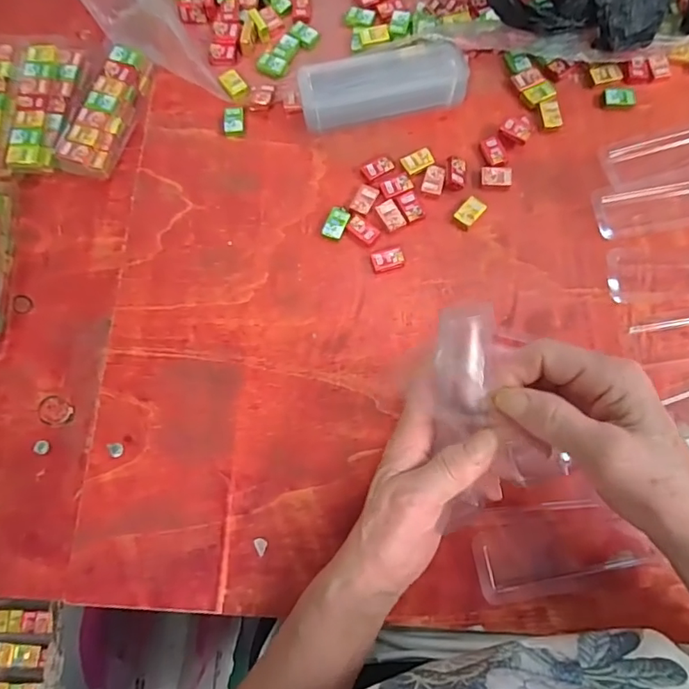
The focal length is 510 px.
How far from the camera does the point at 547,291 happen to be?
0.412 meters

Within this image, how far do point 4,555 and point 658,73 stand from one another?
2.178 feet

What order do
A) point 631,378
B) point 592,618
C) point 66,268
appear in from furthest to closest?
point 66,268 > point 592,618 > point 631,378

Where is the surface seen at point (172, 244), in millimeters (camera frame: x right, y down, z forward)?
(-146, -85, 434)

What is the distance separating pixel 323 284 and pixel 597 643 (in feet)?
0.996

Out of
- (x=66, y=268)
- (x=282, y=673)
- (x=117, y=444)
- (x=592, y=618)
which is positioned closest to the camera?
(x=282, y=673)

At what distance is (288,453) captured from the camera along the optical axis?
38.7cm

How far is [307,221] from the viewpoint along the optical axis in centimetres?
43.6

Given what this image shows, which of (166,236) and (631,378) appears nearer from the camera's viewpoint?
(631,378)

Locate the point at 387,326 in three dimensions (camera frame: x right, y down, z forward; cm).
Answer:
(3.5, -1.5, 41.0)

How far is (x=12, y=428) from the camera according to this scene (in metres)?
0.403

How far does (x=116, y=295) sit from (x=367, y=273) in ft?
0.685

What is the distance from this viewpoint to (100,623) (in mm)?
485

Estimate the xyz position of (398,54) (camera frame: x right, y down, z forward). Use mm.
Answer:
(49, -261, 461)

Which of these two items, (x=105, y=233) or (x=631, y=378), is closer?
(x=631, y=378)

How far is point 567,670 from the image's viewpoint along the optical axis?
289 millimetres

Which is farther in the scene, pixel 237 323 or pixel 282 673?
pixel 237 323

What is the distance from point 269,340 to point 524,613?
0.884ft

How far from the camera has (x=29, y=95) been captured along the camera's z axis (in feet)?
1.476

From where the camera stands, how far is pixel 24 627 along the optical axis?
661mm

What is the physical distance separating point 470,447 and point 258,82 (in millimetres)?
381

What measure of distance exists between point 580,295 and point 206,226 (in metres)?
0.315

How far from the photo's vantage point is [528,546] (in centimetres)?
36.6
